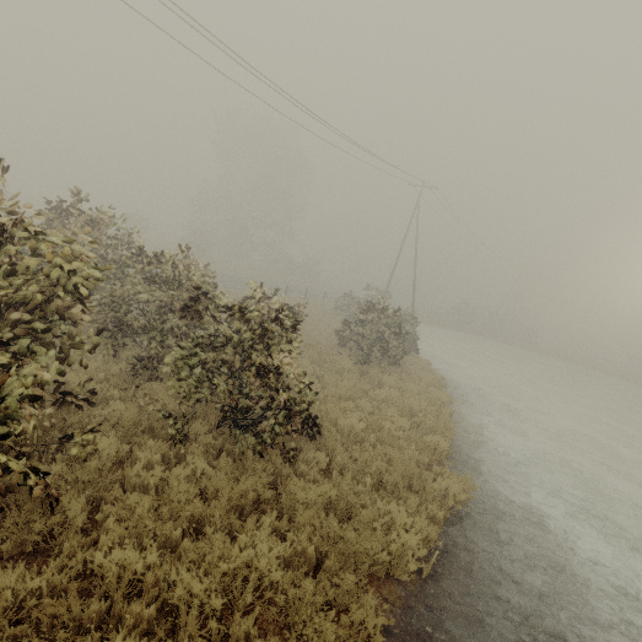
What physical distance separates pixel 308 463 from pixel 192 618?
374 centimetres

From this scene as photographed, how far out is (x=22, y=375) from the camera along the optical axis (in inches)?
159

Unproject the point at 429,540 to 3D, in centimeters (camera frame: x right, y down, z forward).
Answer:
(174, 350, 631)

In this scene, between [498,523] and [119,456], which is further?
[498,523]

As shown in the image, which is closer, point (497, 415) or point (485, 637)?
point (485, 637)

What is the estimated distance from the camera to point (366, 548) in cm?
516

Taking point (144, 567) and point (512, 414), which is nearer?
point (144, 567)

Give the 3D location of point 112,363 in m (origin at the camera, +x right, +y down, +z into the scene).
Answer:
(-4.94, 1.01, 9.55)

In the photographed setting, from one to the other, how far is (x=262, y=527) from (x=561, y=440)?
547 inches

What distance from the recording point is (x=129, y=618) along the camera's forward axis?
12.5 feet

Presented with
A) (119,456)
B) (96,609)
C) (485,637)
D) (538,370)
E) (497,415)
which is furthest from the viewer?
(538,370)

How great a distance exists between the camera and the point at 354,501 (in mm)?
6314

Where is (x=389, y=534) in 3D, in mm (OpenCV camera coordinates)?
(994, 3053, 5672)

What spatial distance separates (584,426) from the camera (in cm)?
1842

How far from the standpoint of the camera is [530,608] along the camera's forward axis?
5773 mm

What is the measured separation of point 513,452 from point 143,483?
10607 mm

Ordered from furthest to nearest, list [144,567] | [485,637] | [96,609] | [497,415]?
[497,415], [485,637], [144,567], [96,609]

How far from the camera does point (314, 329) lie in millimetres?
20388

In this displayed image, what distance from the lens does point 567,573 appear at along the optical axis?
6.83 m

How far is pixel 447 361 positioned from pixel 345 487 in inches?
790

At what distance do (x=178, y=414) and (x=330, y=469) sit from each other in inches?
126

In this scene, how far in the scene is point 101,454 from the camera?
587 centimetres
